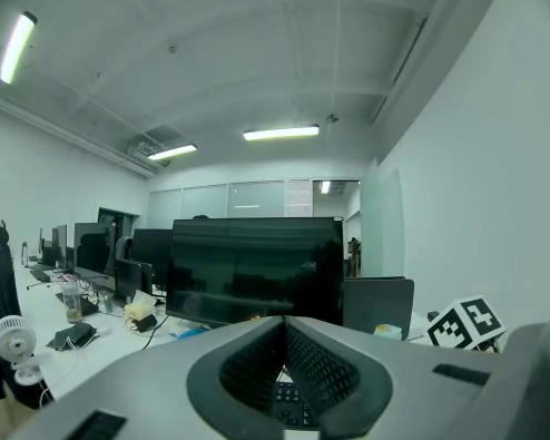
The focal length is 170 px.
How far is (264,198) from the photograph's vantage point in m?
3.832

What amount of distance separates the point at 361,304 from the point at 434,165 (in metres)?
2.133

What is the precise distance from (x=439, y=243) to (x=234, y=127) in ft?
15.096

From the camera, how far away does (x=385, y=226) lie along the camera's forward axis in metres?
2.631

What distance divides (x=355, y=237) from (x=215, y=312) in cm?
372.4

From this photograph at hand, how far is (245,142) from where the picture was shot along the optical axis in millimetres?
4173

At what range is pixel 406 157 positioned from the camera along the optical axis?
210.0cm

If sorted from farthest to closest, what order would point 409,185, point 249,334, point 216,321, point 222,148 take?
point 222,148, point 409,185, point 216,321, point 249,334

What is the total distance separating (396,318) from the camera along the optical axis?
511 mm

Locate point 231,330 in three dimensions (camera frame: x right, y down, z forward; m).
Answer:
(-0.024, 0.059, 0.078)

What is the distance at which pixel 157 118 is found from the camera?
3.279 metres

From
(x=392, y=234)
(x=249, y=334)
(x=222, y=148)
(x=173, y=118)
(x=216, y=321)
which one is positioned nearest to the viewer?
(x=249, y=334)

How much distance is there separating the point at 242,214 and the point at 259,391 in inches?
154.08

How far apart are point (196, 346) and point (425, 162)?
268.7 centimetres

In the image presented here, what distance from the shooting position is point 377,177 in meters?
3.087

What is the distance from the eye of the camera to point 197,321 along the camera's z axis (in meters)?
0.585

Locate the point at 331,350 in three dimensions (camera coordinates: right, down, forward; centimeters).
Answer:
(2.5, 5.8, 6.0)

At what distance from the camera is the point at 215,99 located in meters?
2.984

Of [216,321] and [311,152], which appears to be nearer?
[216,321]

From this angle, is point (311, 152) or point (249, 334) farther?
point (311, 152)

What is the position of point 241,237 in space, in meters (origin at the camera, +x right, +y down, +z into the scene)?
(-0.122, 0.063, 0.592)

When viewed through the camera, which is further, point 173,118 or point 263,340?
point 173,118

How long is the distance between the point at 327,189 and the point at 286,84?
240.0cm
